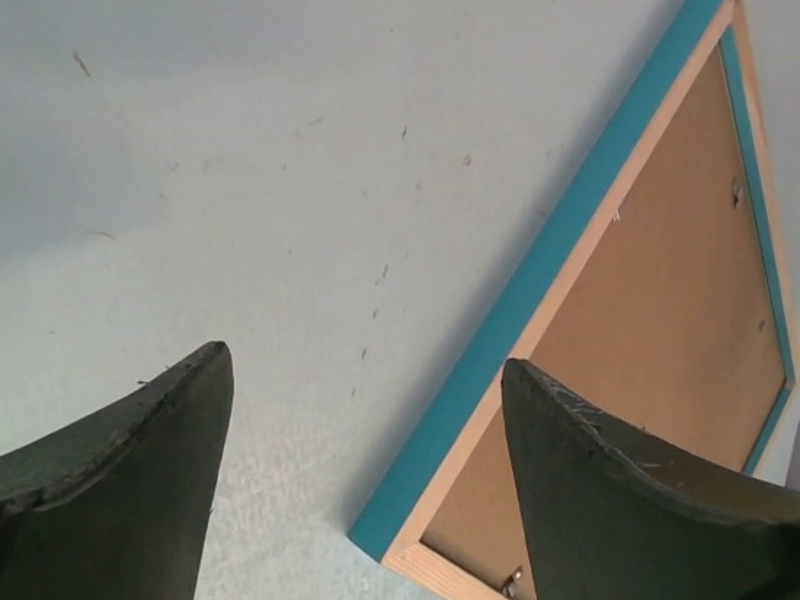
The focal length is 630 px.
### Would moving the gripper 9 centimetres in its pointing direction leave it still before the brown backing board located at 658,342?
Yes.

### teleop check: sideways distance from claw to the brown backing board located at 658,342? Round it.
0.18 metres to the right.

